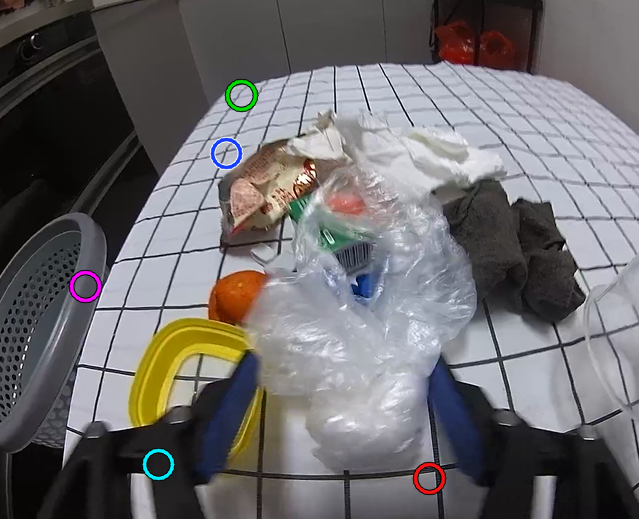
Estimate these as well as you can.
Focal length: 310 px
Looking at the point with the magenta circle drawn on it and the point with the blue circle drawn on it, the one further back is the point with the blue circle drawn on it.
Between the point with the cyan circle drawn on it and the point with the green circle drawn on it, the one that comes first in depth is the point with the cyan circle drawn on it.
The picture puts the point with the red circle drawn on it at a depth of 9.6 centimeters.
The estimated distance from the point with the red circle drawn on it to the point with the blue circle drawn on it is 31.5 centimeters.
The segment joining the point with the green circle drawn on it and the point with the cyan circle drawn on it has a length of 48.7 centimeters.
